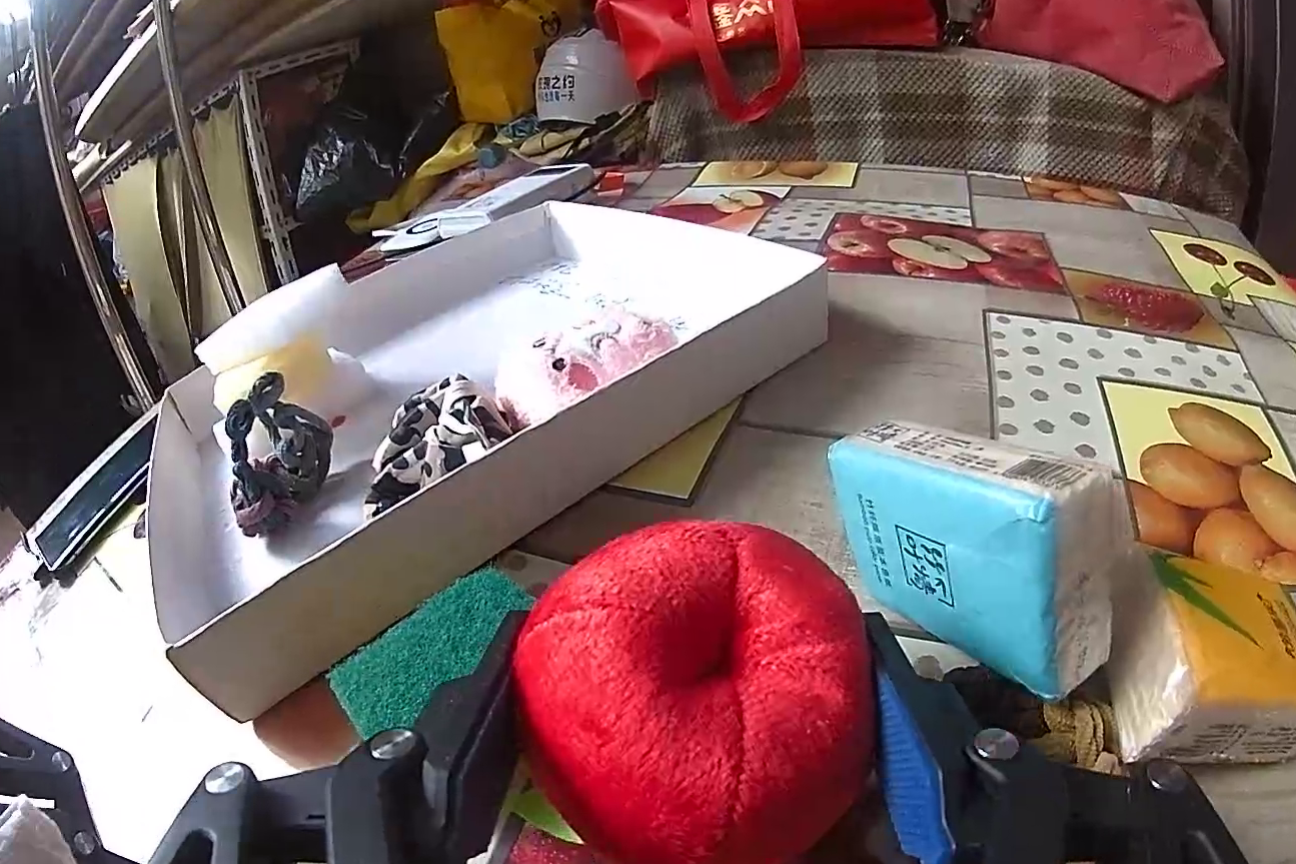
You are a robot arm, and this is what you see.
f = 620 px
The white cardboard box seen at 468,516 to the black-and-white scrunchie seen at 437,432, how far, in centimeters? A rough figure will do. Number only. 4
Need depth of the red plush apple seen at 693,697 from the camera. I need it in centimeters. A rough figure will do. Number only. 9
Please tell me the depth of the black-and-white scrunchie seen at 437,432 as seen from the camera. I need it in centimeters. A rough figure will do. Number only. 20
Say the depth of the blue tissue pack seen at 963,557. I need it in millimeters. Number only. 120
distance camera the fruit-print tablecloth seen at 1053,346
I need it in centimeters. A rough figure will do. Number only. 27
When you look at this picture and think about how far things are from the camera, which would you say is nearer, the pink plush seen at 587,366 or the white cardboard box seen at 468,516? white cardboard box
